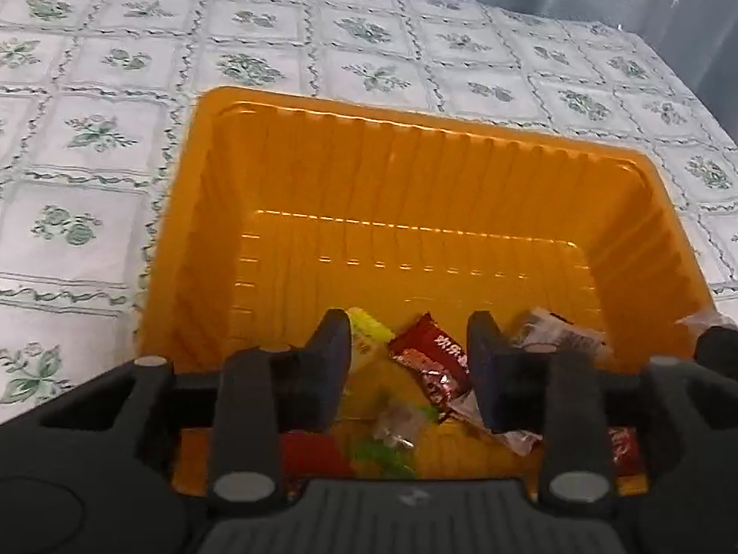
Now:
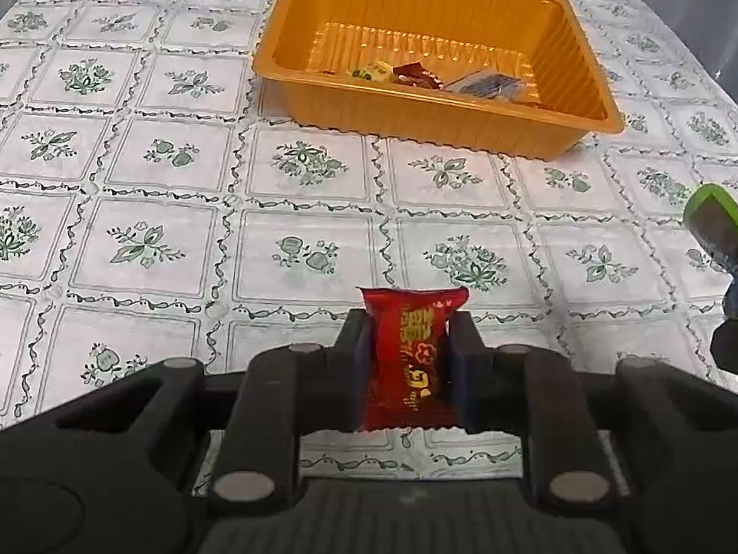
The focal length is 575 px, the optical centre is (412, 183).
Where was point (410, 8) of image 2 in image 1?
[401, 186]
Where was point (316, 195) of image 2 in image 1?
out of view
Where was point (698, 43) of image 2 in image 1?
[718, 111]
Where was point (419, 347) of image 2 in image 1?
moved
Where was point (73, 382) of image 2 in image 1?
out of view
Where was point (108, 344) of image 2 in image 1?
out of view
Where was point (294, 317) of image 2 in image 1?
out of view
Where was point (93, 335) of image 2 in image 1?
out of view
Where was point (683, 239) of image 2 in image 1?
out of view
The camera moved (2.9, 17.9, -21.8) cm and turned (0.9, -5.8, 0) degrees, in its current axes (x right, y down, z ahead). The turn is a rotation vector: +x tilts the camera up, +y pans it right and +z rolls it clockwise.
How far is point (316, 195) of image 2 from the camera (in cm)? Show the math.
Same point in image 1: out of view, so can't triangulate
Estimated depth: about 38.6 cm
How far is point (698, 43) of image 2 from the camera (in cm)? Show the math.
Same point in image 1: (718, 111)
Lens distortion: too large to triangulate
Estimated depth: about 105.3 cm
